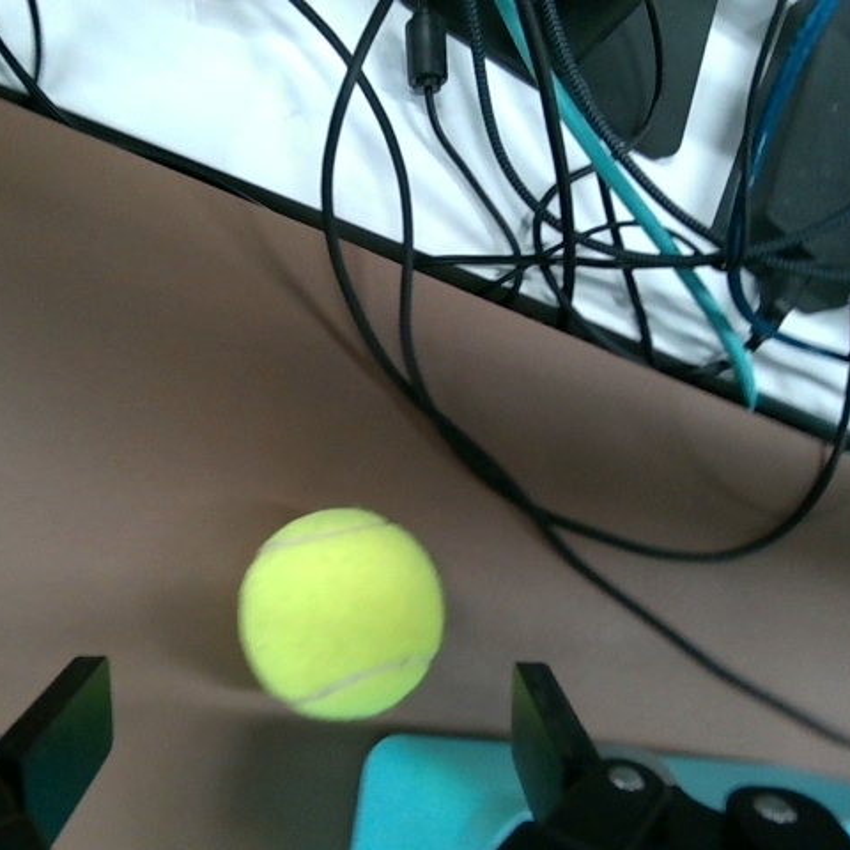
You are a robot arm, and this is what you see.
Side to side, the width of the ball at (342,611) is about six centimetres.
The image puts the ball at (342,611) at a depth of twenty centimetres.
